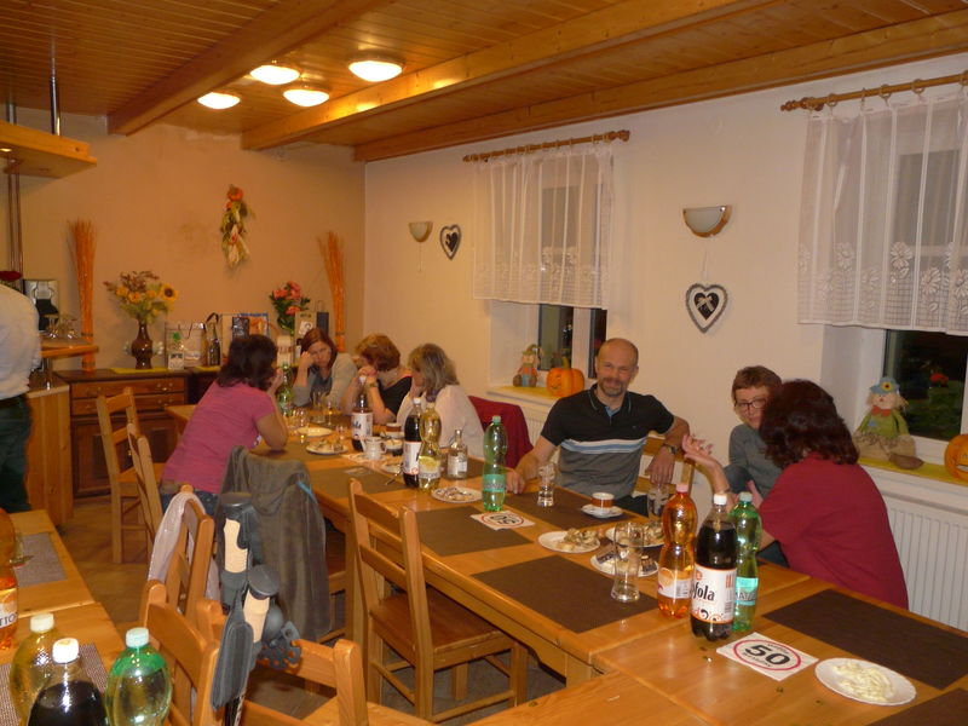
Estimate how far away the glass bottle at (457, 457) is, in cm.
326.7
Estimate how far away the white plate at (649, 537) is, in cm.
249.9
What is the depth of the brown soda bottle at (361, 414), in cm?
365.9
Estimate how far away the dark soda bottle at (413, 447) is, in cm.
312.4
